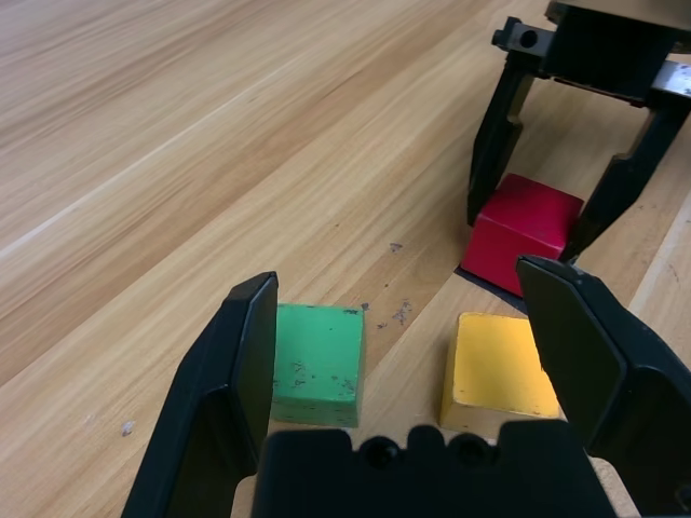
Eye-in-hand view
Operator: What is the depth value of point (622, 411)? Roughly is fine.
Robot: 3 inches
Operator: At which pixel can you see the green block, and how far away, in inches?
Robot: (315, 362), 6 inches
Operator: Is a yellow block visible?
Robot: yes
